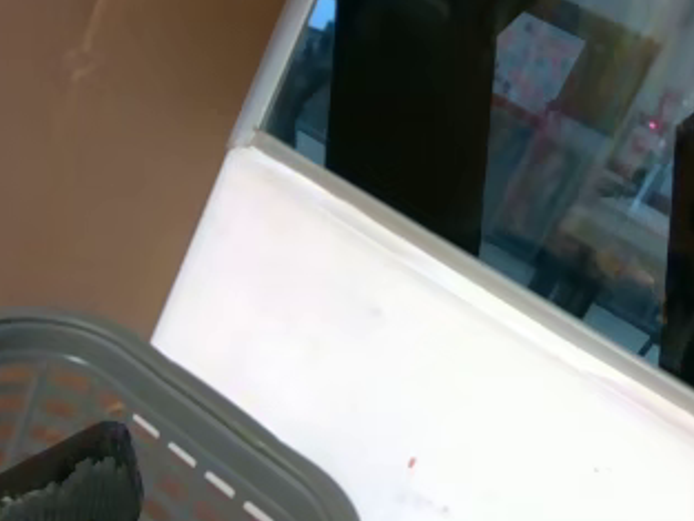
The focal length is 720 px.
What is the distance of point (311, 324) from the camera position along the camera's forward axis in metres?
0.806

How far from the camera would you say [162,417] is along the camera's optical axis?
530 millimetres

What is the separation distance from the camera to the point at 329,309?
794 millimetres

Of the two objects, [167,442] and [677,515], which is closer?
[167,442]

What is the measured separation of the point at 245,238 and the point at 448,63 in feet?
0.981

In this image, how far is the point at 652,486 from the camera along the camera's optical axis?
639mm

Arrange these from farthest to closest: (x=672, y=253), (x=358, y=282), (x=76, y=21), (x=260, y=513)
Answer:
(x=358, y=282) > (x=672, y=253) > (x=76, y=21) > (x=260, y=513)

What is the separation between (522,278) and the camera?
2.390 ft

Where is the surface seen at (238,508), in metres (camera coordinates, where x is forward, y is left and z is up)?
(0.506, 0.068, -0.163)

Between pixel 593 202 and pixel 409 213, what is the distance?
0.200 metres

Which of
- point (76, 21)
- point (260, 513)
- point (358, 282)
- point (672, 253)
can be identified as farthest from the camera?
point (358, 282)

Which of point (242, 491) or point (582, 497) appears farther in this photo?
point (582, 497)

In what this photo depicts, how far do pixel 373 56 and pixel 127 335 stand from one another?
1.316 feet

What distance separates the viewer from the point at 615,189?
67.1 cm

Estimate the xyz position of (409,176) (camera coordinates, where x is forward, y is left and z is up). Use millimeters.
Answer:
(778, -69, 91)

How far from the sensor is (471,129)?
2.419ft

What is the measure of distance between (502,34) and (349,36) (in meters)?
0.177

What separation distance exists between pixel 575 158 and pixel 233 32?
36.3 centimetres

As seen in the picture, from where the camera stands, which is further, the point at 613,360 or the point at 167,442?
the point at 613,360

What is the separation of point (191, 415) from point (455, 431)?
309 mm

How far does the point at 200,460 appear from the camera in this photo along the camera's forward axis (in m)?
0.518

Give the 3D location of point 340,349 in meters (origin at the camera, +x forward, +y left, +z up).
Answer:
(0.792, 0.003, -0.094)

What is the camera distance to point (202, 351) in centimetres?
88.3
